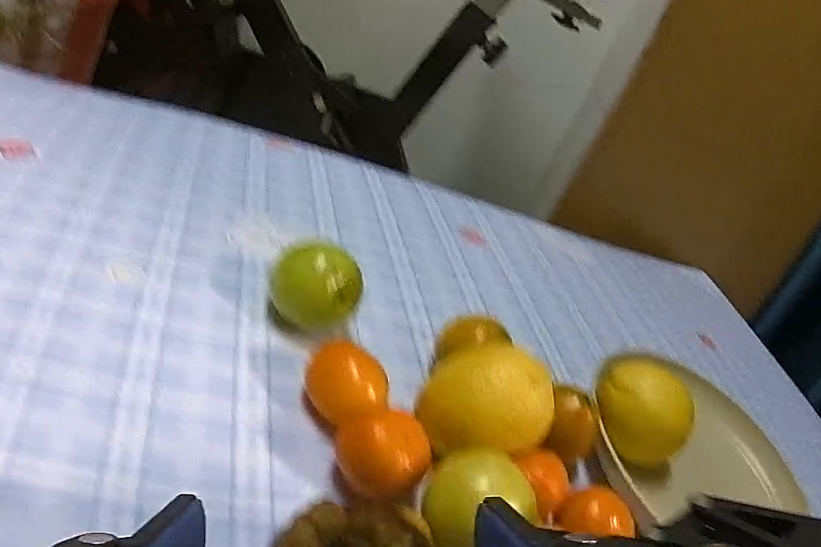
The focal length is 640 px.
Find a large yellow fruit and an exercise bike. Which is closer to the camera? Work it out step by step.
Large yellow fruit: pixel (486, 398), depth ≈ 27.1 cm
Exercise bike: pixel (315, 67), depth ≈ 90.4 cm
Compare the depths: 27.1 < 90.4
Answer: large yellow fruit
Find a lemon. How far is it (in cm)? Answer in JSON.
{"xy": [644, 409], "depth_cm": 31.9}
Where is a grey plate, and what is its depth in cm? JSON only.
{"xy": [737, 464], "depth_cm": 38.3}
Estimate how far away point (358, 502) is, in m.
0.262
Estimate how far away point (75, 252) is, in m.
0.315
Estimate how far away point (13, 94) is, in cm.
43.2
